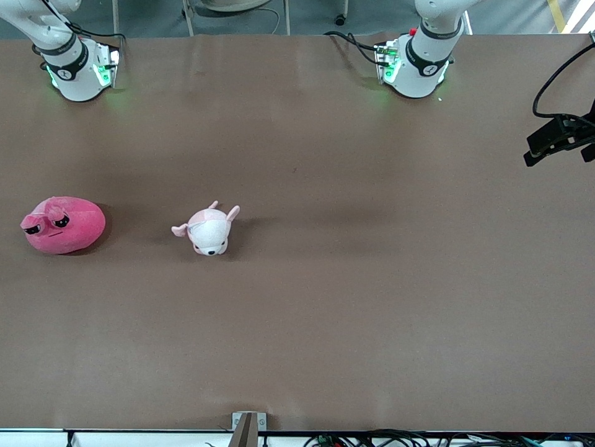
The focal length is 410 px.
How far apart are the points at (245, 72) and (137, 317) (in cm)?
82.1
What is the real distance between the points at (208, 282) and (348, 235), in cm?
40.0
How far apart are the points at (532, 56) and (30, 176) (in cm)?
162.1
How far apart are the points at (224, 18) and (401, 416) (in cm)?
231.1
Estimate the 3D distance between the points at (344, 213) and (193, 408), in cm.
64.1
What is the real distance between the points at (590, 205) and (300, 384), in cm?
95.2
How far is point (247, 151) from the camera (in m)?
1.224
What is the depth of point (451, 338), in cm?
102.1
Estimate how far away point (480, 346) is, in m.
1.015
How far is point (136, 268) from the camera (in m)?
1.102
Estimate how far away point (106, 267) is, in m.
1.104
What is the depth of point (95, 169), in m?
1.210
